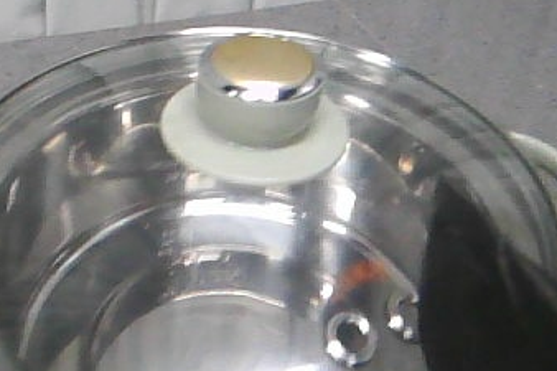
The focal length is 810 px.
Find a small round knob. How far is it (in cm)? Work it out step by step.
Pixel: (256, 81)
Edge pixels: (198, 82), (318, 99)
Size in pixels = √((318 − 198)² + (99 − 82)²) = 121 px
Actual size ≈ 4.2 cm
Depth = focal length × actual size / size in pixels = 810 × 4.2 / 121 = 28.1 cm
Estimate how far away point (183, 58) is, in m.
0.41
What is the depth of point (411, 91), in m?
0.38
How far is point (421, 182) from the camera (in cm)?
36.8
